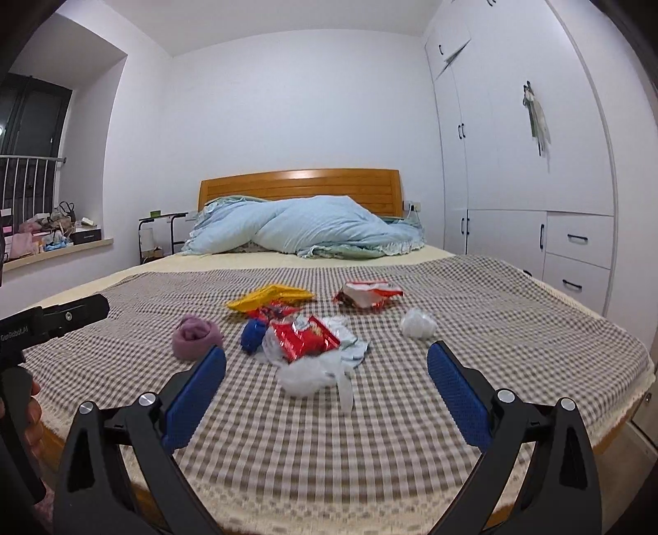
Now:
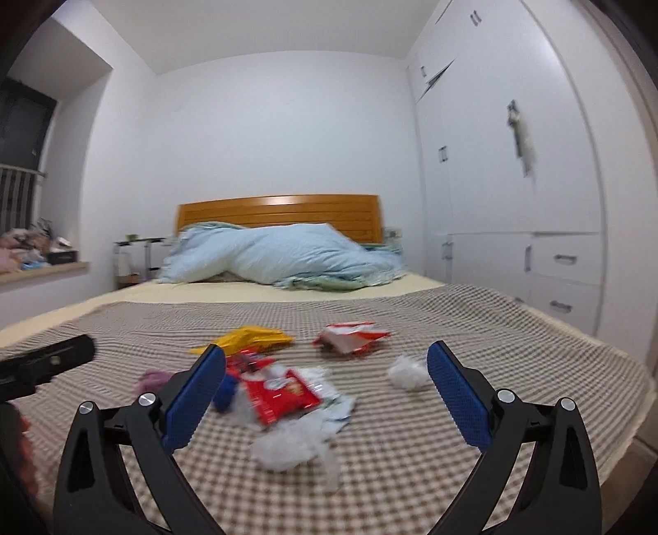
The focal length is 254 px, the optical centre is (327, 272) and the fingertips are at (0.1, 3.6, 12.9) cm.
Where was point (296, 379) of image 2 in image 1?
[318, 324]
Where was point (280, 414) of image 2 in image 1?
[303, 352]
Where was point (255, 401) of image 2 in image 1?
[281, 341]
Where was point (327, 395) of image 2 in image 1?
[345, 339]
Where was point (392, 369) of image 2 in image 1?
[403, 320]
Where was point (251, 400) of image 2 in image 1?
[278, 340]
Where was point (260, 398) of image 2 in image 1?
[286, 339]
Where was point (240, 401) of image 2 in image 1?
[268, 342]
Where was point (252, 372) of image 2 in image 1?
[279, 319]
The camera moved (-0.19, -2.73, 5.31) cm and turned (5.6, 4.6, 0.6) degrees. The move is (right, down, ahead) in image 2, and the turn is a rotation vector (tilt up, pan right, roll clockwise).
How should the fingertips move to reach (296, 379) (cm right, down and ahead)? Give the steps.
In image 1: (318, 324)
Lens distortion: too large to triangulate
Depth by eye ≈ 32.3 cm
Right of the camera ≈ -4.2 cm
Down from the camera ≈ 14.5 cm
Offset = (right, down, depth) - fingertips = (-4.2, 14.5, 32.3) - (0.1, 3.6, 12.9) = (-4.3, 10.9, 19.4) cm
Would closing now pinch that exact spot? no
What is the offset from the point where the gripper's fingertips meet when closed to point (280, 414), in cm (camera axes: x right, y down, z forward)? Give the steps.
In image 1: (303, 352)
Lens distortion: too large to triangulate
Depth by eye ≈ 26.2 cm
Right of the camera ≈ -5.5 cm
Down from the camera ≈ 16.6 cm
Offset = (right, down, depth) - fingertips = (-5.5, 16.6, 26.2) - (0.1, 3.6, 12.9) = (-5.6, 13.0, 13.3) cm
Would closing now pinch that exact spot? no
